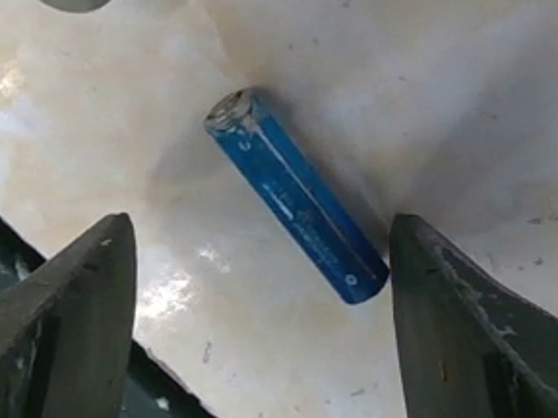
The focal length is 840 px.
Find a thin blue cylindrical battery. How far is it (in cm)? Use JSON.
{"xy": [241, 124], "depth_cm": 13.8}
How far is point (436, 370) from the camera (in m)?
0.105
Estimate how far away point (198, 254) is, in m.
0.162
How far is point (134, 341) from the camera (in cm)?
17.8
